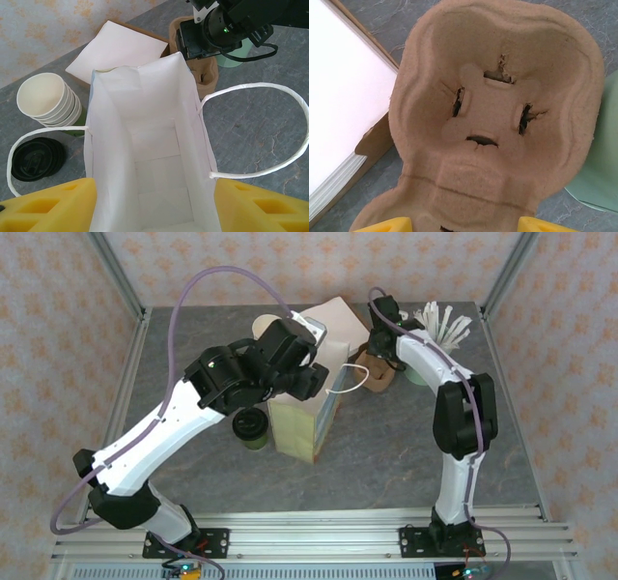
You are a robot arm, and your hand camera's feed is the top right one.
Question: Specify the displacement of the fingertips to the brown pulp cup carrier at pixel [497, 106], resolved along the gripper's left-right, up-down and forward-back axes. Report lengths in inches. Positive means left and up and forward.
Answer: [-0.9, 0.9, 3.3]

